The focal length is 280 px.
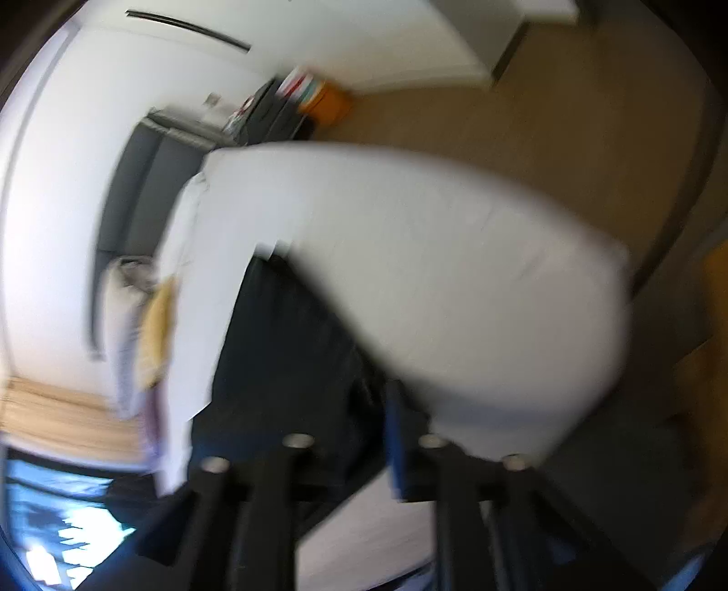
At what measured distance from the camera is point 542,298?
120mm

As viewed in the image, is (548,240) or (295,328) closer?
(548,240)

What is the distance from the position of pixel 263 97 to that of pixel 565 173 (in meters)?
1.894

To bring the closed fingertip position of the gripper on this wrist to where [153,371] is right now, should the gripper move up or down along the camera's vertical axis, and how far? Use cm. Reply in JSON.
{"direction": "down", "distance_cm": 21.6}

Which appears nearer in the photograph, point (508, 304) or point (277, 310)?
point (508, 304)

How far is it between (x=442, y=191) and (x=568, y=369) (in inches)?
5.37

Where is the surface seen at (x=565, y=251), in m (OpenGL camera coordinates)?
(0.106, 0.033, -0.113)

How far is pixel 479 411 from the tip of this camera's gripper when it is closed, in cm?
6.3

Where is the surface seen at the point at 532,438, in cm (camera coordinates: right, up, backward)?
(8.4, -6.0, -10.9)

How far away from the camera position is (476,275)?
14.8 centimetres

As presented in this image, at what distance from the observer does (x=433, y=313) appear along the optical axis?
0.531ft

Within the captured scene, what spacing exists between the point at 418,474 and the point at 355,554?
0.154 metres

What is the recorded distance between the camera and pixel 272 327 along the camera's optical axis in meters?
0.244

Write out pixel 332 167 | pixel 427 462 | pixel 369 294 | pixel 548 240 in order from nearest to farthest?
pixel 427 462 < pixel 548 240 < pixel 369 294 < pixel 332 167

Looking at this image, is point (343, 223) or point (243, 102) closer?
point (343, 223)

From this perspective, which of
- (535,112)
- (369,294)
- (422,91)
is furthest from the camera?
(422,91)

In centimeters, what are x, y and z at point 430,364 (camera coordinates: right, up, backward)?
(4.1, -2.8, -15.8)

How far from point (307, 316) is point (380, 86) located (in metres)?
1.686

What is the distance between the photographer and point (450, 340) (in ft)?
0.498

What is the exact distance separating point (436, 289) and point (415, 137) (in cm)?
118.1

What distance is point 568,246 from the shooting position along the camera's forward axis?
112 millimetres

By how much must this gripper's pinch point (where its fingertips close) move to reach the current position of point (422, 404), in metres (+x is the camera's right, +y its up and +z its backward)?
(0.035, -0.015, -0.027)

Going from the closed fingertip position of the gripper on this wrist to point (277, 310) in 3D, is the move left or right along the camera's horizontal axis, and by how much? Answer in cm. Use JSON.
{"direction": "left", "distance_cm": 7.4}

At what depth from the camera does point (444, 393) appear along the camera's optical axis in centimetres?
14.8

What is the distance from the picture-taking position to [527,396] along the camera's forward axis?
11.6cm

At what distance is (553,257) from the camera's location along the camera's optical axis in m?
0.118

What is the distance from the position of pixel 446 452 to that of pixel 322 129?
213.6 centimetres
